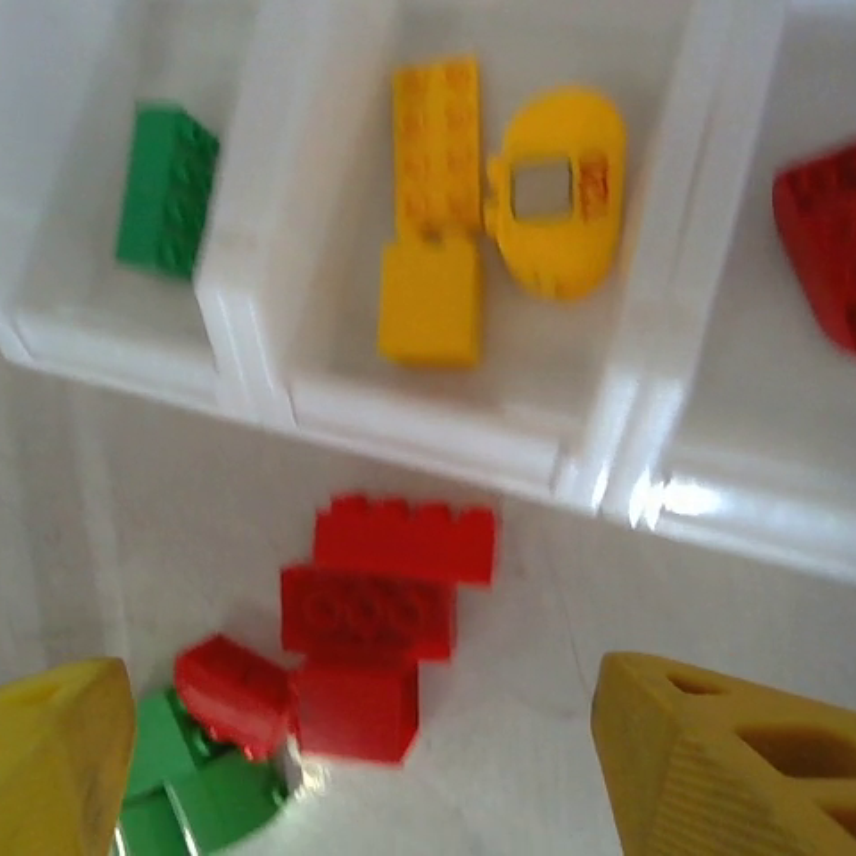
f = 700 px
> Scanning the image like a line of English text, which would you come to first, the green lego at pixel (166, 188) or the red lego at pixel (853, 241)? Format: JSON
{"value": "the green lego"}
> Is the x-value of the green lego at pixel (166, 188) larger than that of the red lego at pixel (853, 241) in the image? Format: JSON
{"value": "no"}
